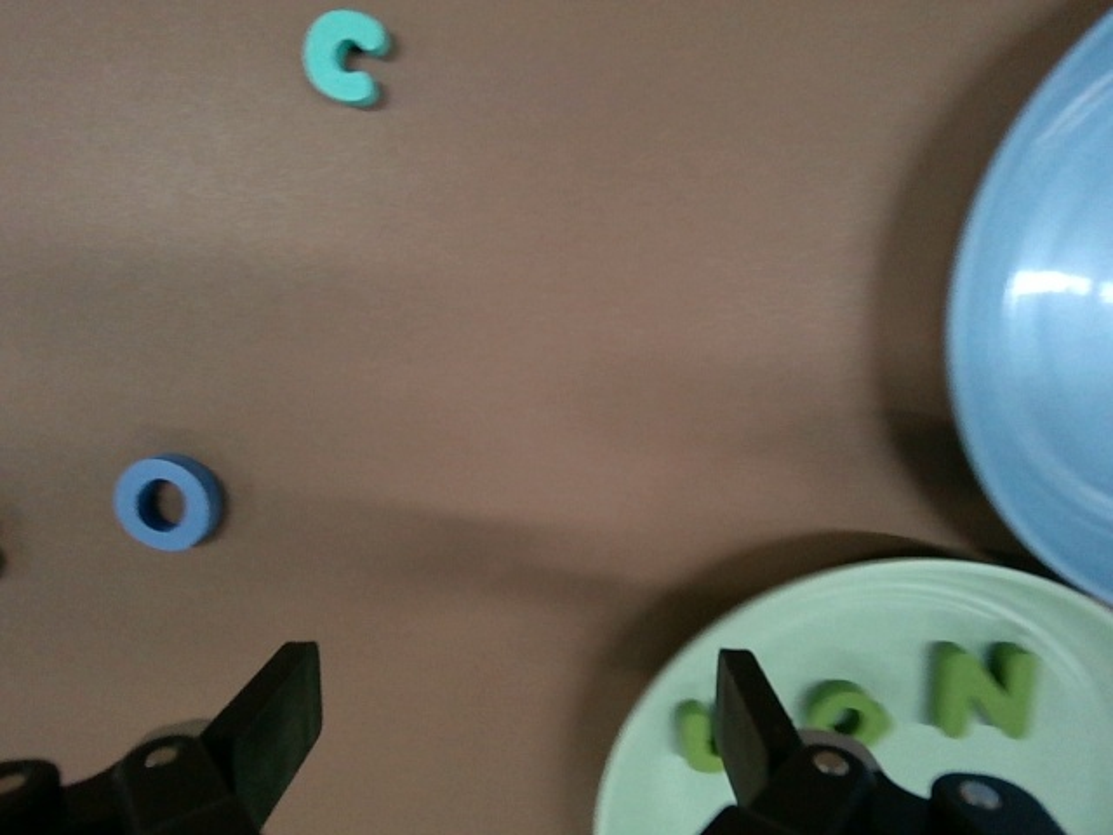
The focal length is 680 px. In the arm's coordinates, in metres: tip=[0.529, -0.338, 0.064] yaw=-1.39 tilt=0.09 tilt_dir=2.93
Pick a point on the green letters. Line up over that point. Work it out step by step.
Green letters: pixel (981, 688)
Spot straight below the gripper: (538, 571)
Error right in the image ≈ 0.146 m
Error up in the image ≈ -0.038 m
Image right, in the arm's axes = (cos(yaw), sin(yaw)) = (cos(-1.39), sin(-1.39)) = (0.180, -0.984)
Image up, in the arm's axes = (-sin(yaw), cos(yaw)) = (0.984, 0.180)
Move = error right * image right + error up * image up = 0.146 * (0.180, -0.984) + (-0.038) * (0.984, 0.180) = (-0.011, -0.151) m
Target = tip + move = (0.529, -0.338) + (-0.011, -0.151) = (0.518, -0.489) m
Distance to move = sqrt((-0.011)^2 + (-0.151)^2) = 0.151 m
Lined up already (within 0.02 m)? 0.151 >= 0.02, so no
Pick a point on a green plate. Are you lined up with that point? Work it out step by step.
Green plate: pixel (870, 609)
Spot straight below the gripper: (538, 571)
Error right in the image ≈ 0.109 m
Error up in the image ≈ -0.011 m
Image right, in the arm's axes = (cos(yaw), sin(yaw)) = (cos(-1.39), sin(-1.39)) = (0.180, -0.984)
Image up, in the arm's axes = (-sin(yaw), cos(yaw)) = (0.984, 0.180)
Move = error right * image right + error up * image up = 0.109 * (0.180, -0.984) + (-0.011) * (0.984, 0.180) = (0.009, -0.109) m
Target = tip + move = (0.529, -0.338) + (0.009, -0.109) = (0.538, -0.447) m
Distance to move = sqrt(0.009^2 + (-0.109)^2) = 0.109 m
Lined up (within 0.02 m)? 0.109 >= 0.02, so no
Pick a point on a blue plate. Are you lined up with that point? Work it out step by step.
Blue plate: pixel (1046, 348)
Spot straight below the gripper: (538, 571)
Error right in the image ≈ 0.158 m
Error up in the image ≈ 0.074 m
Image right, in the arm's axes = (cos(yaw), sin(yaw)) = (cos(-1.39), sin(-1.39)) = (0.180, -0.984)
Image up, in the arm's axes = (-sin(yaw), cos(yaw)) = (0.984, 0.180)
Move = error right * image right + error up * image up = 0.158 * (0.180, -0.984) + 0.074 * (0.984, 0.180) = (0.101, -0.142) m
Target = tip + move = (0.529, -0.338) + (0.101, -0.142) = (0.630, -0.480) m
Distance to move = sqrt(0.101^2 + (-0.142)^2) = 0.174 m
Lined up (within 0.02 m)? 0.174 >= 0.02, so no
